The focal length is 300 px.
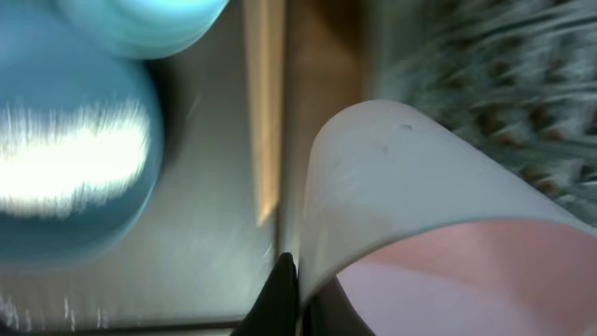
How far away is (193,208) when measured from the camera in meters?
0.29

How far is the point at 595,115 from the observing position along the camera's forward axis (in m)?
0.29

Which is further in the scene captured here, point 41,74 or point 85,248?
point 85,248

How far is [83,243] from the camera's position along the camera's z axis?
0.939 ft

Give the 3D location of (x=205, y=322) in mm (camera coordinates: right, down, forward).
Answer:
(-97, 167, 323)

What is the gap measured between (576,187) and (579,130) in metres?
0.06

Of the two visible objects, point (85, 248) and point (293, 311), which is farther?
point (85, 248)

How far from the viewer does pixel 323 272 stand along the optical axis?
0.07m

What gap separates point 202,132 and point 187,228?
0.317ft

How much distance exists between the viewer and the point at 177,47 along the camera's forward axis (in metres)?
0.26

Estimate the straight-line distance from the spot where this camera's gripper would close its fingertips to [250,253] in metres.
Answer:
0.23

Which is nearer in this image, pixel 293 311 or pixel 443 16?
pixel 293 311

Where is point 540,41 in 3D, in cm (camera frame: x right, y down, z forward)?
(22.7, -11.6, 27.8)

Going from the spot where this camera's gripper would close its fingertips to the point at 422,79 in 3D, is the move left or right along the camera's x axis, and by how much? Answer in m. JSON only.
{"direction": "right", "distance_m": 0.116}

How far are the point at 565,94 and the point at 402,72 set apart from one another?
0.17 meters

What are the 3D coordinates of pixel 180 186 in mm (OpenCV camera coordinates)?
(-109, 19, 286)

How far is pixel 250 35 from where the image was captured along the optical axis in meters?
0.26

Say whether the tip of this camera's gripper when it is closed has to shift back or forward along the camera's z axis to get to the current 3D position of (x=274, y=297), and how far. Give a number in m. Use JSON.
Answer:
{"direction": "back", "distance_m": 0.029}

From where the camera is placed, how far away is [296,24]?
26.5 cm

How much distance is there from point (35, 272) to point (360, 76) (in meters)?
0.36

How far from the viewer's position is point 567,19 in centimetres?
27.5

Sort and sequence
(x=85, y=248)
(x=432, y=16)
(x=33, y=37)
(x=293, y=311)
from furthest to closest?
1. (x=85, y=248)
2. (x=432, y=16)
3. (x=33, y=37)
4. (x=293, y=311)

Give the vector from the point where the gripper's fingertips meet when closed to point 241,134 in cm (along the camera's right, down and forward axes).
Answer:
(-5.0, -6.4, 18.6)

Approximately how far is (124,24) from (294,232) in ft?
0.78

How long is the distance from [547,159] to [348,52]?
228 mm

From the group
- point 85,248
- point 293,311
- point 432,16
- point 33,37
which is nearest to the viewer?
point 293,311

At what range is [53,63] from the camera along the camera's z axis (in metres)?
0.24
